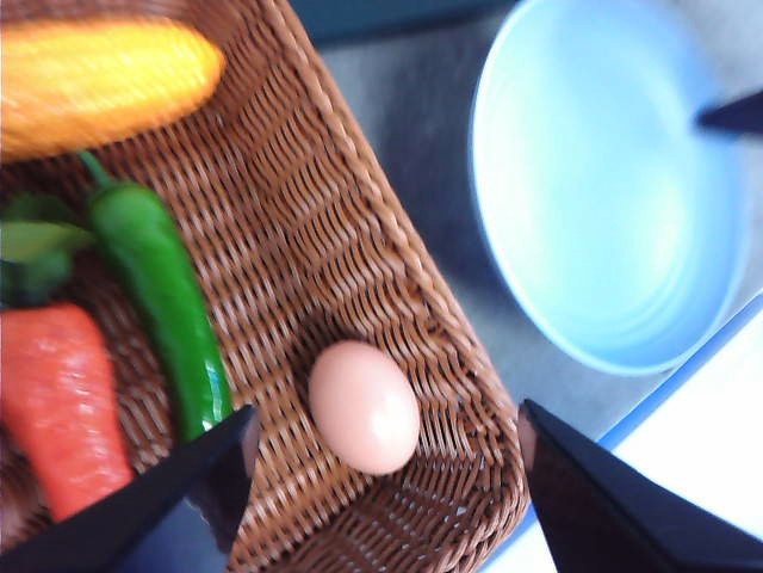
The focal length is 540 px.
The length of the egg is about 0.06 m.
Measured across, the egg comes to 0.04 m.
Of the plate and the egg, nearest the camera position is the egg.
